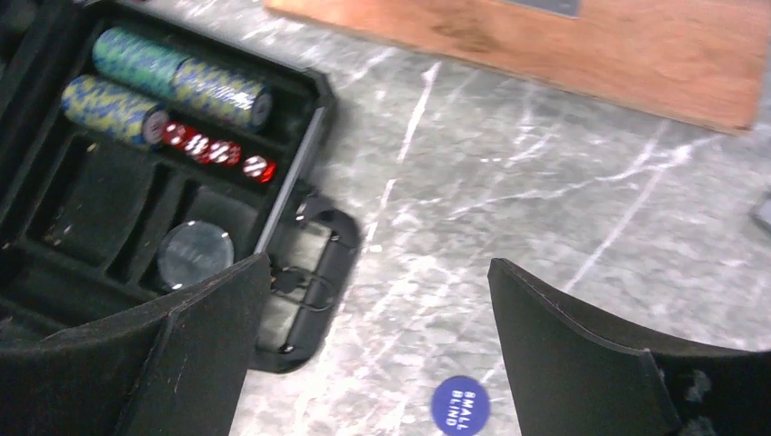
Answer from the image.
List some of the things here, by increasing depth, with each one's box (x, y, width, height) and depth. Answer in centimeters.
1. red die: [243, 155, 33, 28], 31.7 cm
2. red die: [209, 140, 33, 26], 31.9 cm
3. red die: [184, 134, 28, 30], 31.9 cm
4. red die: [162, 121, 35, 28], 32.1 cm
5. blue small blind button: [431, 376, 59, 60], 32.1 cm
6. black poker chip case: [0, 0, 361, 436], 32.3 cm
7. brown wooden board: [264, 0, 507, 134], 34.3 cm

